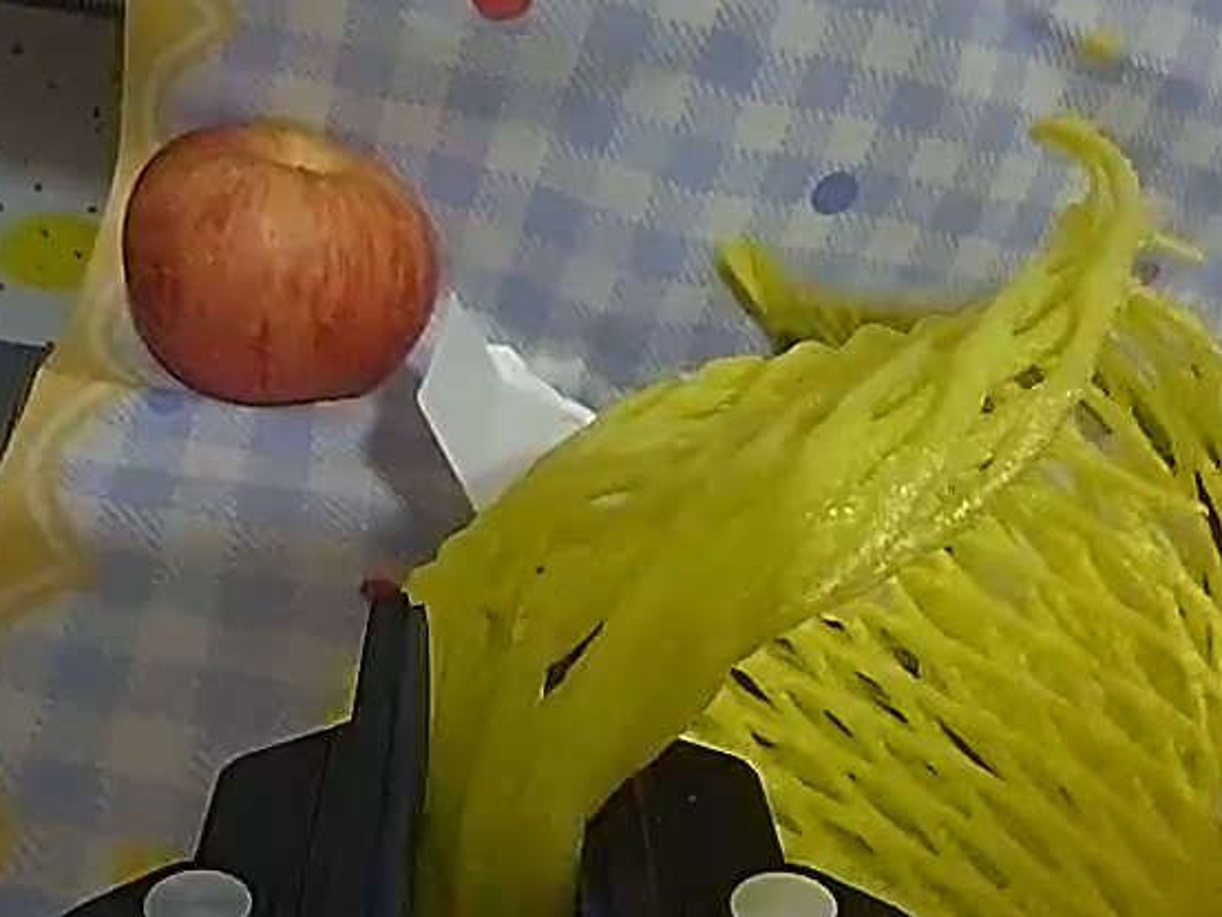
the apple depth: 0.33 m
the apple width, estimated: 0.08 m
